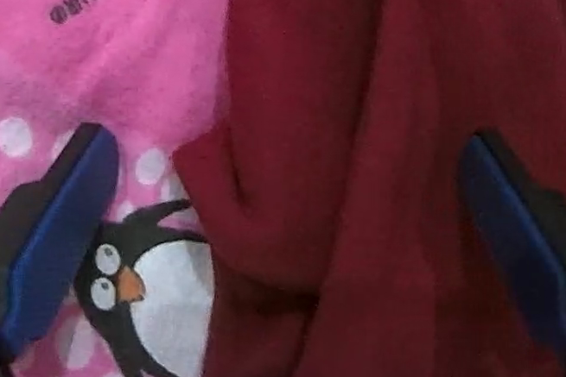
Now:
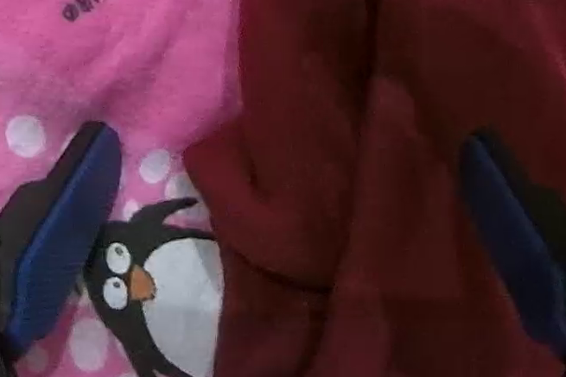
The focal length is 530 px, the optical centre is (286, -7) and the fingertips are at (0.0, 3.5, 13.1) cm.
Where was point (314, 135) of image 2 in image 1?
[308, 134]
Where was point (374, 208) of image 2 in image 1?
[370, 216]
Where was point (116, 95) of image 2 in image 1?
[107, 95]
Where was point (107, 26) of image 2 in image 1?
[96, 27]
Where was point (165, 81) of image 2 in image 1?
[158, 81]
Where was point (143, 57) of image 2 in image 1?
[133, 57]
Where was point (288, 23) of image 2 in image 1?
[282, 21]
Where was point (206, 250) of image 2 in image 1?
[198, 252]
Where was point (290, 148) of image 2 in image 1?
[282, 153]
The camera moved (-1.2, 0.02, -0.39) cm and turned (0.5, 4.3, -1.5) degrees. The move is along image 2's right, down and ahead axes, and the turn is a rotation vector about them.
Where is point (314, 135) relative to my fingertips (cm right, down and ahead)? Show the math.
Same point in image 1: (308, 134)
Lens distortion: small
With the camera's turn undone = (308, 134) rotated by (-0.5, -4.3, 1.5) degrees = (264, 139)
Shift in x = 264 - 314 = -50 px
Pixels from centre = 264 - 286 = -22 px
Depth = (focal length · move right - pixels from centre · move ahead) / shift = (530 · (-1.2) - (-22) · (-0.39)) / (-50) = (-636 - 8.58) / (-50) = -644.58 / (-50) = 12.9 cm
Right of the camera = (x - centre x) · depth / focal length = (314 - 286) · 12.9 / 530 = 0.7 cm
Down from the camera = (y - centre y) · depth / focal length = (135 - (-7)) · 12.9 / 530 = 3.5 cm
From the fingertips = (right, down, depth) - fingertips = (0.7, 3.5, 12.9) - (0.0, 3.5, 13.1) = (0.7, 0.0, -0.2) cm
Between the fingers? yes
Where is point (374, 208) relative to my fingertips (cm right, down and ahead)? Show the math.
Same point in image 1: (370, 216)
Lens distortion: large, but it has little effect on this depth
With the camera's turn undone = (370, 216) rotated by (-0.5, -4.3, 1.5) degrees = (324, 221)
Shift in x = 324 - 374 = -50 px
Pixels from centre = 324 - 286 = 38 px
Depth = (focal length · move right - pixels from centre · move ahead) / shift = (530 · (-1.2) - 38 · (-0.39)) / (-50) = (-636 - (-14.82)) / (-50) = -621.18 / (-50) = 12.4 cm
Right of the camera ≈ 2.2 cm
Down from the camera ≈ 5.4 cm
From the fingertips = (right, down, depth) - fingertips = (2.2, 5.4, 12.4) - (0.0, 3.5, 13.1) = (2.2, 1.9, -0.7) cm
Between the fingers? maybe
